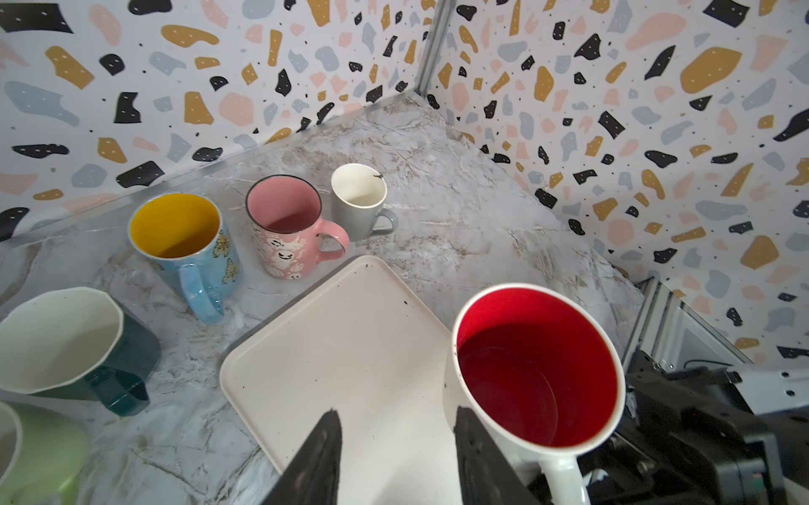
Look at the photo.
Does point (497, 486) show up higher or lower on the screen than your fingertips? Lower
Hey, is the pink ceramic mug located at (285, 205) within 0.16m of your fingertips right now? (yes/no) No
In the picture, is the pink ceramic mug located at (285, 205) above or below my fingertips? Above
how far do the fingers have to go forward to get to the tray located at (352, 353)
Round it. 24cm
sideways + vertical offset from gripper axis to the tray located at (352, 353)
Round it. 6cm to the left / 19cm down
